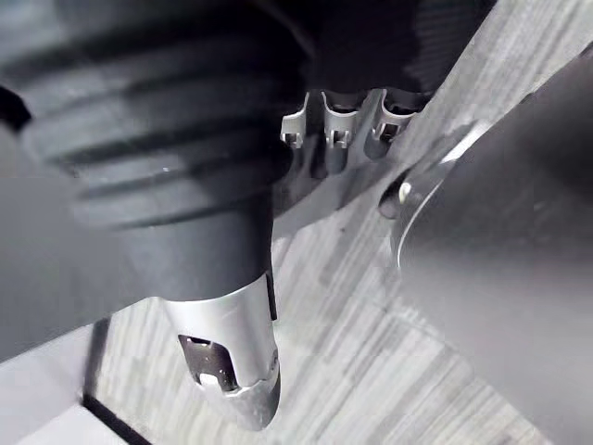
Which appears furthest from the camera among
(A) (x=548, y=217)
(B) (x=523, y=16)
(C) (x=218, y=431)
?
(C) (x=218, y=431)

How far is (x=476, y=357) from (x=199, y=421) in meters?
0.983

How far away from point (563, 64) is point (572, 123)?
0.496 meters

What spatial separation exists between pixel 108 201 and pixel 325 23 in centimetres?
5.9

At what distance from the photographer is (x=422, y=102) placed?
4.56 inches

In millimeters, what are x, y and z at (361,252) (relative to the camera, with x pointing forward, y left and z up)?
(590, -152, -44)

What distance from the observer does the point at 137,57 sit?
0.042 metres

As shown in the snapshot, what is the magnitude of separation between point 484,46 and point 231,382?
0.604 meters

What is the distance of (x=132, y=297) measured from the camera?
13.8cm

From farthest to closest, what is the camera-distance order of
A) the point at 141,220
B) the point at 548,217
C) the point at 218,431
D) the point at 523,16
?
1. the point at 218,431
2. the point at 523,16
3. the point at 548,217
4. the point at 141,220

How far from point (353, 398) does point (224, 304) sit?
28.95 inches

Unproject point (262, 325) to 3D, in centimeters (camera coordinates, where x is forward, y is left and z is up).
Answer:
(7.2, 0.7, -2.4)

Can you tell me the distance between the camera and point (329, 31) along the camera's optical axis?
6.6cm

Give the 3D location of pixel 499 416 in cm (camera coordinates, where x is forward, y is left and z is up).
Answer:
(55.2, -41.7, -36.9)

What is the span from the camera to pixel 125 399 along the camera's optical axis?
1.001m

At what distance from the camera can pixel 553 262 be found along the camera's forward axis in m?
0.104

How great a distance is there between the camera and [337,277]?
62.0 centimetres

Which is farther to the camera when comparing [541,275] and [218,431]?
[218,431]

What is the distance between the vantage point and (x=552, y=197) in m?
0.105

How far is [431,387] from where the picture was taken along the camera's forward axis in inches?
23.31

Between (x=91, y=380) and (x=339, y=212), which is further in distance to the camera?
(x=91, y=380)

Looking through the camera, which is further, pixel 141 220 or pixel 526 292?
pixel 526 292

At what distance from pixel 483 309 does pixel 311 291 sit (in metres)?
0.523
